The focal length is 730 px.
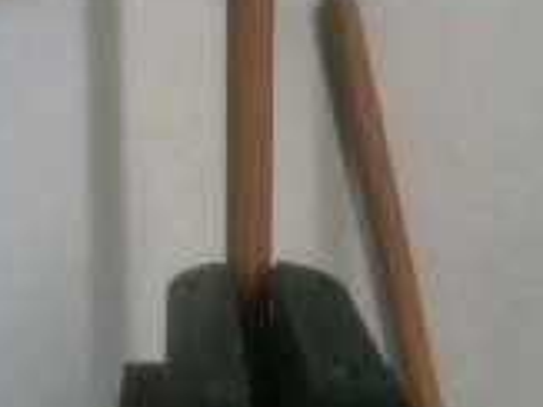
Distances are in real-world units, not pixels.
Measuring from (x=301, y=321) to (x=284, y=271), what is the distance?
0.040 ft

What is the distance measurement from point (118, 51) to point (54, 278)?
5.4 cm

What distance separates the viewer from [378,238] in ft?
0.56

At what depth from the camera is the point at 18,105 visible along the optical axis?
0.519ft

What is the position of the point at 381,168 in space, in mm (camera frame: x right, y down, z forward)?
(25, -8, 173)

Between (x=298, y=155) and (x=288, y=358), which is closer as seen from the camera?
(x=288, y=358)

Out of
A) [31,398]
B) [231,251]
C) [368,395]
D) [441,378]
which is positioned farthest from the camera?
[441,378]

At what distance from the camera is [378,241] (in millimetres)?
172

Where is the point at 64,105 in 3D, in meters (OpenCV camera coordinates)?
(-0.046, -0.022, 0.161)

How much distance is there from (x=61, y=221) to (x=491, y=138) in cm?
10.5

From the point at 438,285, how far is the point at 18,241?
97mm

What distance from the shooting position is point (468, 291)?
6.93 inches

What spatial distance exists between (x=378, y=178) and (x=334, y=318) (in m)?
0.10

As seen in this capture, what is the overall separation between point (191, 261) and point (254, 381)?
0.249ft

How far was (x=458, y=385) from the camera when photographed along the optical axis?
0.562 ft

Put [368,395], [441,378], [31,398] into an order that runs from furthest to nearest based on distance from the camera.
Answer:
[441,378] → [31,398] → [368,395]

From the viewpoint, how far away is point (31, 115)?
159 mm

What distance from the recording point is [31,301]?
5.95 inches

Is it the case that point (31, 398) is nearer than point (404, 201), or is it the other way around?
point (31, 398)

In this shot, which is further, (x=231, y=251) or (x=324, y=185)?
(x=324, y=185)

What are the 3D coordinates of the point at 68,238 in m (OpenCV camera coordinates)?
(-0.045, 0.008, 0.155)

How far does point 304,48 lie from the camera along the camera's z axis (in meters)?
0.18

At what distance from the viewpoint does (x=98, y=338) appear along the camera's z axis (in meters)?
0.15
